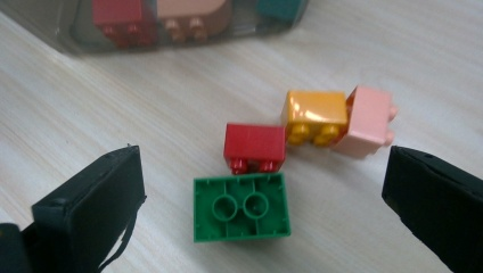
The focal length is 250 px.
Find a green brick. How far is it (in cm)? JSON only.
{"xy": [240, 201], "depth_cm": 13.3}
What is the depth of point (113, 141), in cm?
16.6
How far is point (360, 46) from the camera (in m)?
0.186
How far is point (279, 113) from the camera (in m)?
0.170
